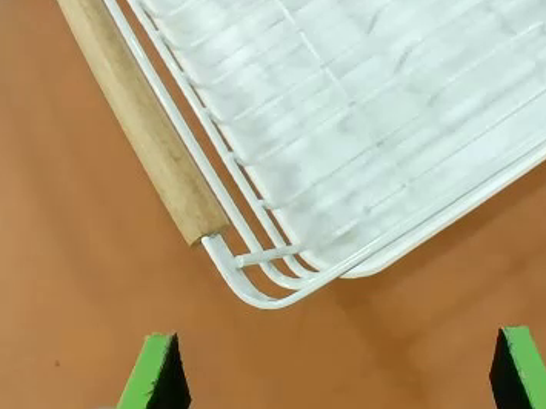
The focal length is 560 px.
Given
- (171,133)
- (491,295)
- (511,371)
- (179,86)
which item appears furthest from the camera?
(179,86)

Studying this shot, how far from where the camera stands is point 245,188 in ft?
0.991

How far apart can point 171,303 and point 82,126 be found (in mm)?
123

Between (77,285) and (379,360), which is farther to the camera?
(77,285)

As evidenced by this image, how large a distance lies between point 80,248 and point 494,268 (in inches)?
9.42

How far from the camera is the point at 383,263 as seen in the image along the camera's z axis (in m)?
0.271

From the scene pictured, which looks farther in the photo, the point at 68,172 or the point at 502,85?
the point at 68,172

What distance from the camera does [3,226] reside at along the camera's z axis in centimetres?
34.3

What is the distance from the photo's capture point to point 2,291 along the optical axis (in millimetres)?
340

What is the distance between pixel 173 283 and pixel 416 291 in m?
0.135

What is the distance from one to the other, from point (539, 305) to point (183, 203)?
0.201 metres

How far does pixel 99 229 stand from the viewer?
32.6 cm

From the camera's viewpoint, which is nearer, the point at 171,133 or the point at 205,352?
the point at 171,133

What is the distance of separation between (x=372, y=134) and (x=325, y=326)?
105 millimetres

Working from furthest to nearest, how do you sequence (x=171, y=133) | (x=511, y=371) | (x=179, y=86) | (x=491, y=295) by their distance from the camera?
(x=179, y=86), (x=491, y=295), (x=171, y=133), (x=511, y=371)

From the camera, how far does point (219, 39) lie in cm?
31.2

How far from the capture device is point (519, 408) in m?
0.111

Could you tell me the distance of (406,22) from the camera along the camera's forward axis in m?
0.291

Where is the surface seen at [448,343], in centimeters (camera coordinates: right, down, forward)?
(9.1, 7.4, 27.7)

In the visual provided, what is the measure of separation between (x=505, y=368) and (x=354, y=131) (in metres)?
0.188

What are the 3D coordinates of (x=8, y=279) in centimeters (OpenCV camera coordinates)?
(-17.5, 4.9, 33.9)

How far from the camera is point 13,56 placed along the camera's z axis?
354 millimetres

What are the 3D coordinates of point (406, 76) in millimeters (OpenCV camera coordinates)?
(71, -69, 288)
